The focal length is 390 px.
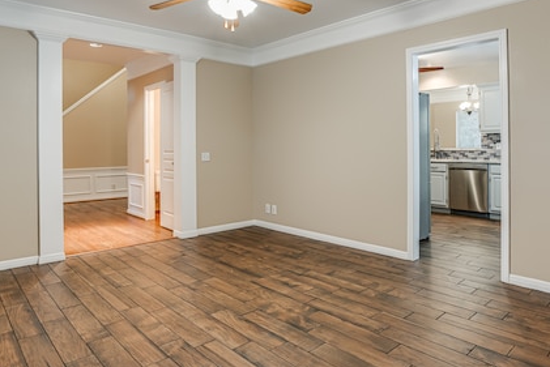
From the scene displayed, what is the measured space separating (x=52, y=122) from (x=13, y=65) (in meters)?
0.66

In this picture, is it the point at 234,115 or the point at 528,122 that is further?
the point at 234,115

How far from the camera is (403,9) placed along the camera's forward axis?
3.95m

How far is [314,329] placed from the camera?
270 centimetres

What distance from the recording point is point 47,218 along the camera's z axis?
412 centimetres

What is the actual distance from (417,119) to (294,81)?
184 cm

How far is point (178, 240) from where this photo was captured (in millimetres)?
5130

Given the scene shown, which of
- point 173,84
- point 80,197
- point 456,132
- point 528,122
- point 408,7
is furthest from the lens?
point 80,197

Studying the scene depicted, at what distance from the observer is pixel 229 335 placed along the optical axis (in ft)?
8.66

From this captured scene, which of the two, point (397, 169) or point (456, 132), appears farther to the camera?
point (456, 132)

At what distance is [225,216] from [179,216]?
2.35 ft

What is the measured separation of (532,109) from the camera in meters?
3.26

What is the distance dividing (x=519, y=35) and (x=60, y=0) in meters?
4.28

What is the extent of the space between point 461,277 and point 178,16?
3.96m

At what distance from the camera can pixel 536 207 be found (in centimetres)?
333

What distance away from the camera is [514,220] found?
3.45 metres

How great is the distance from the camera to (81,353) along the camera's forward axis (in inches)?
94.9

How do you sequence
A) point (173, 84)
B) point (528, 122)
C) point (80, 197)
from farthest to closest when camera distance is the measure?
point (80, 197) > point (173, 84) > point (528, 122)

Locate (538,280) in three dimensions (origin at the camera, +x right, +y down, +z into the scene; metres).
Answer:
(2.21, 0.80, 3.37)

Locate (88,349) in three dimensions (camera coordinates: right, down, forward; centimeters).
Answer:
(-115, 101, 246)

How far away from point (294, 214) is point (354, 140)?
4.67 feet

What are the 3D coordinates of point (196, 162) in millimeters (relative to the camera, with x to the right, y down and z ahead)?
(-1094, -303, 5329)
